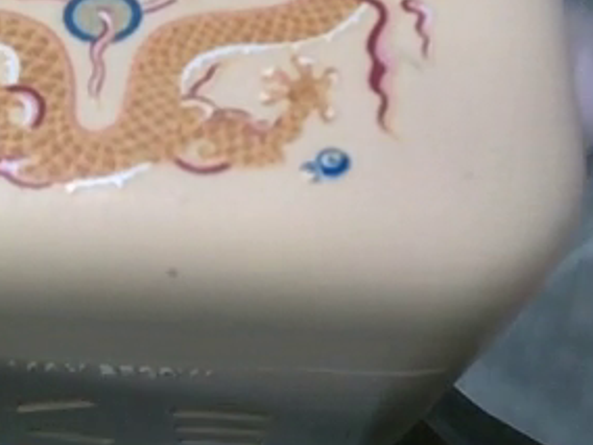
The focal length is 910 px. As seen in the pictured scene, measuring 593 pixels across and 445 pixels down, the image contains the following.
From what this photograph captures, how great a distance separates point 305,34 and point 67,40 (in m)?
0.016

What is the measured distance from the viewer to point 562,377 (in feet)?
0.857

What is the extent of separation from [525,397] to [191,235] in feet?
0.740

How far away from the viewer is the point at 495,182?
5.7cm

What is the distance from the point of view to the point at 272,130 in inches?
2.23

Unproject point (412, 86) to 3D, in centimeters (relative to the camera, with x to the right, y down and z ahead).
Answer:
(0.7, -0.9, 5.9)

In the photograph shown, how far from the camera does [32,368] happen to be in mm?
70

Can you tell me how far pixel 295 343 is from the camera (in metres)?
0.062

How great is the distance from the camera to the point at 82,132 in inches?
2.19

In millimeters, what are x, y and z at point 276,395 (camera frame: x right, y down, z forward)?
(-2, 14, 75)

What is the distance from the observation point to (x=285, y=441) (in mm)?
93

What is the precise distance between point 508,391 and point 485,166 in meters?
0.218

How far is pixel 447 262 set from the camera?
5.5 cm

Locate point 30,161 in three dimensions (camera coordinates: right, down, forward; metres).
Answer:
(-0.017, -0.004, 0.055)

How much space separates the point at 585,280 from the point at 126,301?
8.84 inches

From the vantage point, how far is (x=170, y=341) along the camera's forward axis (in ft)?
0.203
